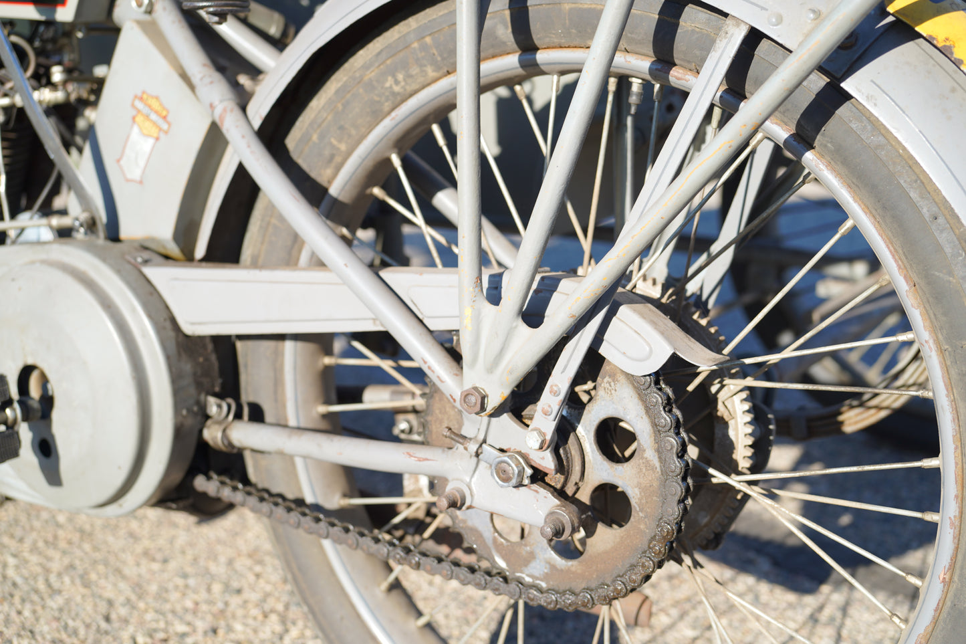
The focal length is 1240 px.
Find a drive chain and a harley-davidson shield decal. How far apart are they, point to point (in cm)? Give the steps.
Drive chain: at (471, 570), depth: about 120.6 cm
Harley-davidson shield decal: at (143, 136), depth: about 130.9 cm
Offset in the image plane: about 55.7 cm
Depth offset = 130.9 - 120.6 = 10.3 cm
Distance = sqrt(offset in the image plane^2 + depth offset^2) = sqrt(55.7^2 + 10.3^2) = 56.6 cm
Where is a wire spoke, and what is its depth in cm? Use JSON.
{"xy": [795, 354], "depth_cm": 109.0}
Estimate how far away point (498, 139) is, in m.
1.489
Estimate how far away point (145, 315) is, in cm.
126.3
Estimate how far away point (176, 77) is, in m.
1.276
